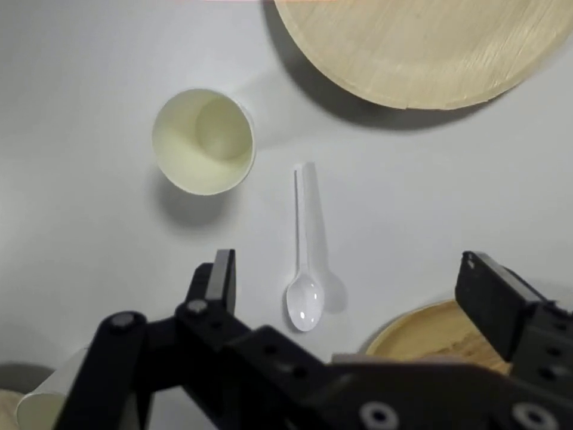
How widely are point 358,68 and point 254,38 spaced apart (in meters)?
0.093

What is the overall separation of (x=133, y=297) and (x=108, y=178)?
5.17 inches

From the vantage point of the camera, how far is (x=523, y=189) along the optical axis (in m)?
0.379

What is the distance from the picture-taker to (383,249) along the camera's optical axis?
1.322 ft

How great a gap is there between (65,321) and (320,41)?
1.298ft

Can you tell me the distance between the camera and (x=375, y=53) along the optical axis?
337 millimetres

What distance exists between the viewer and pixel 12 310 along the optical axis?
17.56 inches

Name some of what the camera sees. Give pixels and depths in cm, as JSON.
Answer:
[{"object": "pale plate", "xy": [425, 54], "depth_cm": 33.9}, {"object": "white spoon", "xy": [305, 298], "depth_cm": 42.3}, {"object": "white cup", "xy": [204, 142], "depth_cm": 37.4}]

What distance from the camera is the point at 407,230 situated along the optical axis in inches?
15.58

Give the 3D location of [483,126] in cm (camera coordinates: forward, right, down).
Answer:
(36.3, 16.9, -7.7)

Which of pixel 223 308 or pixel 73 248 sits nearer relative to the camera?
pixel 223 308

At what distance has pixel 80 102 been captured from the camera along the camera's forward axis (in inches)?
14.60

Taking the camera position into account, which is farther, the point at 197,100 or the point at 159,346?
the point at 197,100

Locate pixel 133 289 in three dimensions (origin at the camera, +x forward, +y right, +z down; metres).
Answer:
(0.429, -0.164, 0.080)

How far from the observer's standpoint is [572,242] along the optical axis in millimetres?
393

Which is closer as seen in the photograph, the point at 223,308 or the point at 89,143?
the point at 223,308

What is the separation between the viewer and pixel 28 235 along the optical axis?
0.415 meters

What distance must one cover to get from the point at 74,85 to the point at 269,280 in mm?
263
